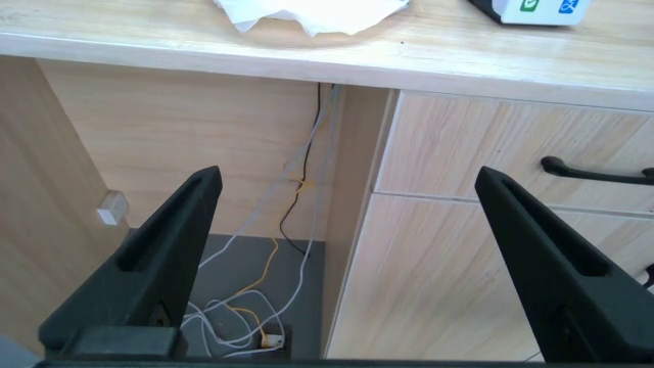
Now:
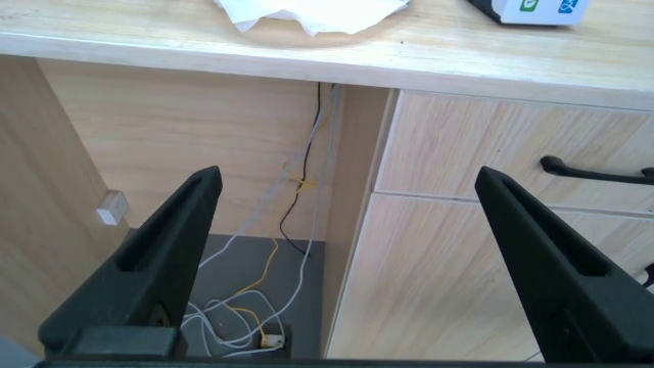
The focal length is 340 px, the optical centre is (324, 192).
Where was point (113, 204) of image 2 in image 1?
[114, 205]
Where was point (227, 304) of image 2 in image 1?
[227, 304]
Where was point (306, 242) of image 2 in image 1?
[306, 242]
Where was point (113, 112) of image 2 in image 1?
[113, 112]
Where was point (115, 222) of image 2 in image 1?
[116, 222]
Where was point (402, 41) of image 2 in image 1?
[402, 41]
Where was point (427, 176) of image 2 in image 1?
[427, 176]
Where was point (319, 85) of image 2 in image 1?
[319, 85]
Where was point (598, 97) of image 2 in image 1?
[599, 98]
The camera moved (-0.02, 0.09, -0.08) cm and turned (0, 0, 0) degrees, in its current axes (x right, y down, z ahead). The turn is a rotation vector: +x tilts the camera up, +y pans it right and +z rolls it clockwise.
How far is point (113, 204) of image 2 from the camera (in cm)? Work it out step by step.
In image 1: (114, 205)
Lens distortion: small
Corrected for the turn = (114, 205) rotated by (0, 0, 0) degrees = (114, 205)
Shift in x = 114 - 113 = 1 px, too small to triangulate
Depth by eye ≈ 107.2 cm
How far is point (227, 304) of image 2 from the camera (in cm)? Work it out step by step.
In image 1: (227, 304)
Lens distortion: small
Corrected for the turn = (227, 304) rotated by (0, 0, 0) degrees = (227, 304)
Shift in x = 227 - 227 = 0 px, too small to triangulate
Depth by eye ≈ 108.7 cm
